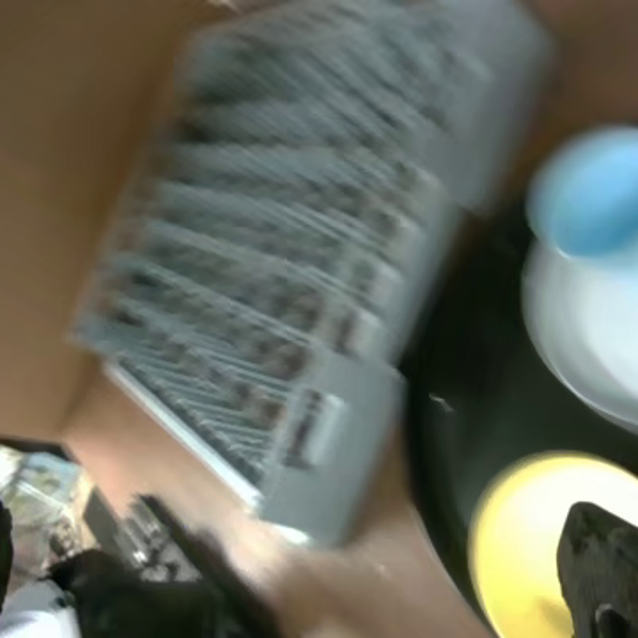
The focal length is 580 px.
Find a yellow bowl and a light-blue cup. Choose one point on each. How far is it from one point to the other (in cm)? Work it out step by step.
Yellow bowl: at (557, 479), depth ~ 34.6 cm
Light-blue cup: at (615, 215), depth ~ 33.5 cm
Gap in the image plane ~ 16.1 cm
Depth gap = 34.6 - 33.5 = 1.1 cm
Total distance = sqrt(gap in the image plane**2 + depth gap**2) = sqrt(16.1**2 + 1.1**2) = 16.1 cm
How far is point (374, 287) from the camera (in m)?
0.462
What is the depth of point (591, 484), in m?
0.336
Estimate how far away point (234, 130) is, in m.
0.737
